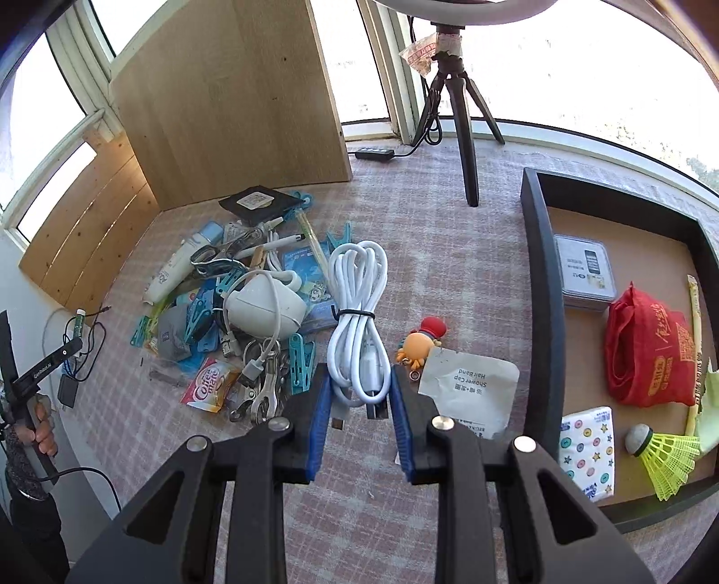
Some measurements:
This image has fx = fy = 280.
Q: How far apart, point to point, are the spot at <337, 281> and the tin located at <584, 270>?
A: 227 mm
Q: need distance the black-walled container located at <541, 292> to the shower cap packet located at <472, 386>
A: 97 mm
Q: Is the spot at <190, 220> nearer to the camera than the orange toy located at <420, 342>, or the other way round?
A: the orange toy located at <420, 342>
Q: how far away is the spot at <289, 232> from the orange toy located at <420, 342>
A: 236 mm
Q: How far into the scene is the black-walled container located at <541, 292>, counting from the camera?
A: 193 mm
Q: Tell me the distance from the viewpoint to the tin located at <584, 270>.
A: 192 mm
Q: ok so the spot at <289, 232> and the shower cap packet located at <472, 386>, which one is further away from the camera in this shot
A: the spot at <289, 232>
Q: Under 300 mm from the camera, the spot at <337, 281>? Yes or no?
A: yes
